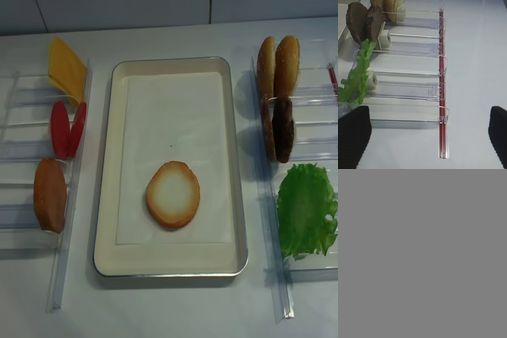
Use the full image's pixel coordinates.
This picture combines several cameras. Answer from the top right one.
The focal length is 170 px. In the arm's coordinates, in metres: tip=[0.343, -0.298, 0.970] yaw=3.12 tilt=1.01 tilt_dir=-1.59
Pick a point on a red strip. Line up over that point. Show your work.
Red strip: pixel (441, 88)
Spot straight below the gripper: (429, 162)
Gap right in the picture ≈ 0.024 m
Gap up in the picture ≈ 0.133 m
Picture right, in the arm's axes = (cos(yaw), sin(yaw)) = (cos(3.12), sin(3.12)) = (-1.000, 0.022)
Picture up, in the arm's axes = (-sin(yaw), cos(yaw)) = (-0.022, -1.000)
Move = gap right × picture right + gap up × picture up = 0.024 × (-1.000, 0.022) + 0.133 × (-0.022, -1.000) = (-0.027, -0.132) m
New position = tip + move = (0.343, -0.298) + (-0.027, -0.132) = (0.316, -0.430) m
Distance to move = √((-0.027)² + (-0.132)²) = 0.135 m
Lined up already (within 0.02 m)? 0.135 ≥ 0.02, so no
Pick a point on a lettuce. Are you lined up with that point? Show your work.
Lettuce: pixel (356, 79)
Spot straight below the gripper: (429, 162)
Gap right in the picture ≈ -0.100 m
Gap up in the picture ≈ 0.087 m
Picture right, in the arm's axes = (cos(yaw), sin(yaw)) = (cos(3.12), sin(3.12)) = (-1.000, 0.022)
Picture up, in the arm's axes = (-sin(yaw), cos(yaw)) = (-0.022, -1.000)
Move = gap right × picture right + gap up × picture up = -0.100 × (-1.000, 0.022) + 0.087 × (-0.022, -1.000) = (0.098, -0.089) m
New position = tip + move = (0.343, -0.298) + (0.098, -0.089) = (0.441, -0.387) m
Distance to move = √(0.098² + (-0.089)²) = 0.132 m
Lined up (within 0.02 m)? 0.132 ≥ 0.02, so no
